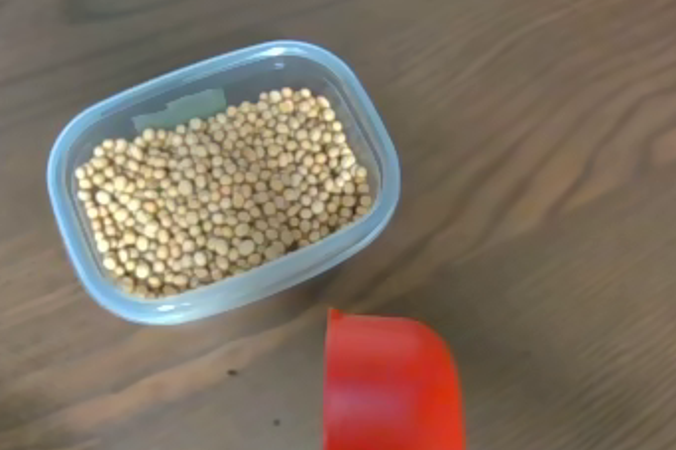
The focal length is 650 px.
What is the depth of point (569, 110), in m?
0.401
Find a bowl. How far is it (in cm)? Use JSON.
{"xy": [219, 82], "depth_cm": 32.5}
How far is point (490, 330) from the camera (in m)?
0.361
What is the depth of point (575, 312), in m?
0.365
